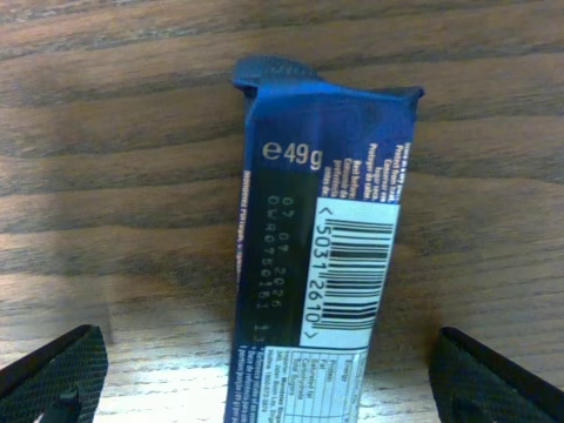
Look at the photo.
Getting the fingertips onto the blue foil snack packet at pixel (328, 131) requires moving thirteen millimetres right, fifty-four millimetres up and one millimetre forward.
